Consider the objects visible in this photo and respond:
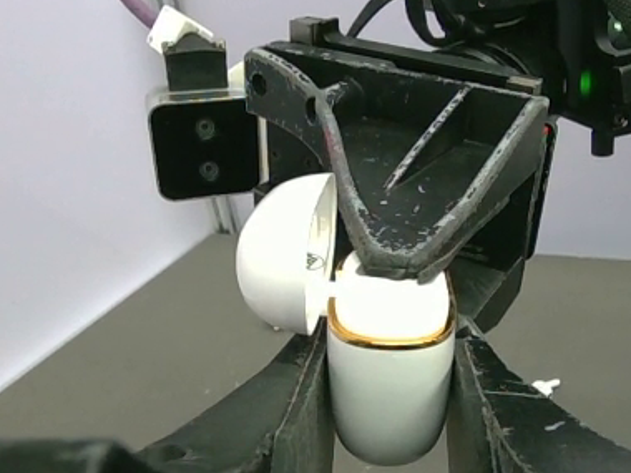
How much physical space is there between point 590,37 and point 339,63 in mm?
119

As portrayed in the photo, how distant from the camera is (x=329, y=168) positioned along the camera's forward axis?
0.19 meters

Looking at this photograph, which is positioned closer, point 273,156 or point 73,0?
point 273,156

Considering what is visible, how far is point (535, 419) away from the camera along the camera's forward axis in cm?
8.5

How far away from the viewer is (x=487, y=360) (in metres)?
0.11

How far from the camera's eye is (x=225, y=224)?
3.427 ft

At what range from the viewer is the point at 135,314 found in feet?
2.65

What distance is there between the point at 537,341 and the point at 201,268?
0.47m

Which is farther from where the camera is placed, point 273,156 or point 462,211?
point 273,156

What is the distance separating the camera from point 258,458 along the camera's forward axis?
0.233ft

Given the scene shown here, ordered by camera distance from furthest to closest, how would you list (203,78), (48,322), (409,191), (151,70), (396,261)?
(151,70) > (48,322) > (203,78) > (409,191) > (396,261)

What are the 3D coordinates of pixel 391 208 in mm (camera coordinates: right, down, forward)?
(18, -6, 149)

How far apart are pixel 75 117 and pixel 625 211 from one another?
669mm

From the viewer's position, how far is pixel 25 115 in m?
0.76

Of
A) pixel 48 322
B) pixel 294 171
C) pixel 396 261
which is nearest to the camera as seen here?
pixel 396 261

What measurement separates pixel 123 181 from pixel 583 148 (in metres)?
0.58

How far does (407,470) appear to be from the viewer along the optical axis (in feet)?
1.61

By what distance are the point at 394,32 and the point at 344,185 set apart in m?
0.68

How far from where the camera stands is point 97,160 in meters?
0.84

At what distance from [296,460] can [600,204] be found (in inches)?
29.77

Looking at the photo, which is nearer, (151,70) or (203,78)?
(203,78)

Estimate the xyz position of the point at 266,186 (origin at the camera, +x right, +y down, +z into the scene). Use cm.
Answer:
(-1.8, -1.9, 25.3)

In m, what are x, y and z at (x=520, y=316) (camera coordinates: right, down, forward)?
(0.211, 0.082, 0.648)
